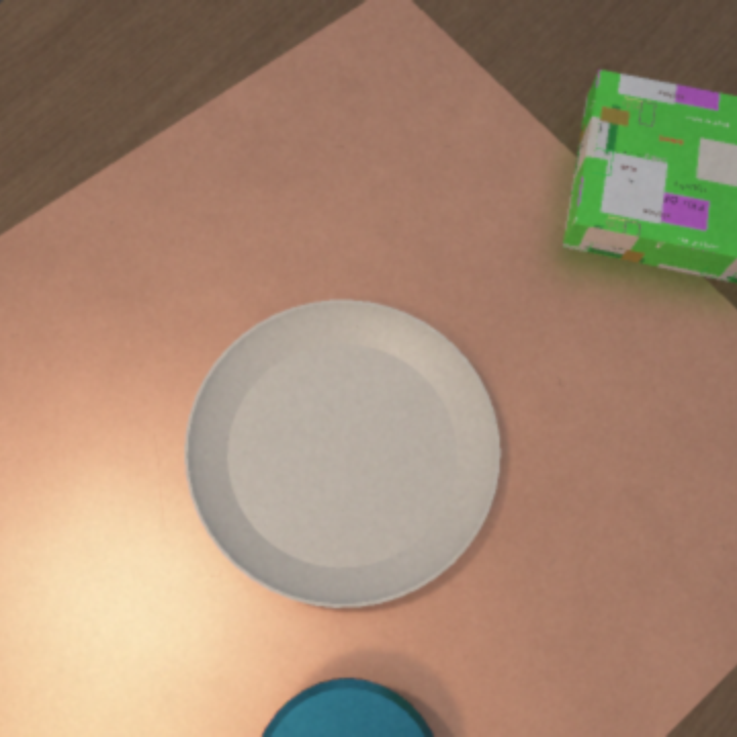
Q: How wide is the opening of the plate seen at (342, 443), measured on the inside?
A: 15.8 centimeters
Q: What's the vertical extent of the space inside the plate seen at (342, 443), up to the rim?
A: 1.4 centimeters
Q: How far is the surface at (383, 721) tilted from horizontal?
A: 0 degrees
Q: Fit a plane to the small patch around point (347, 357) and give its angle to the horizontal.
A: 0 degrees
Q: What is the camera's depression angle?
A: 70 degrees
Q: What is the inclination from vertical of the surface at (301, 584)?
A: 53 degrees
